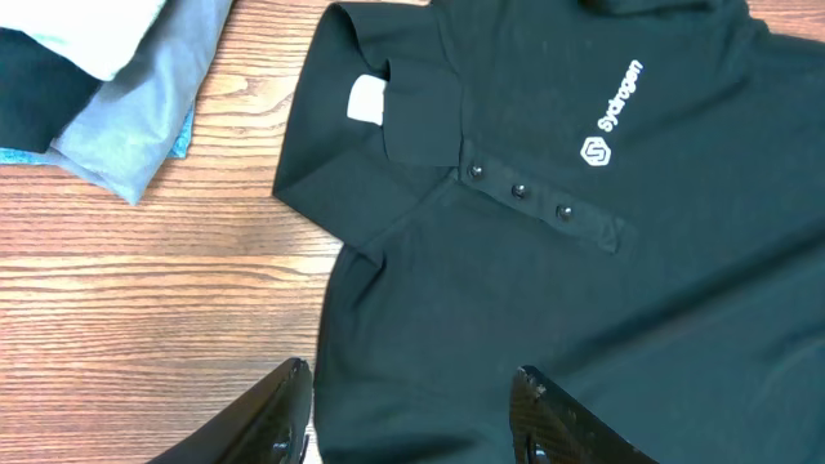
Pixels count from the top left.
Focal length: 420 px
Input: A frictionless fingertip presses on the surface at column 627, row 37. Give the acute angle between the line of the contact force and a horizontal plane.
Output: around 81 degrees
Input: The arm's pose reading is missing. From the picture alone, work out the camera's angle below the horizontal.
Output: around 80 degrees
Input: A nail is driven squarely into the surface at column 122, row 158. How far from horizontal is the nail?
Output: around 59 degrees
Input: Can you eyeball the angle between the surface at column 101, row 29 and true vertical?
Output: around 57 degrees
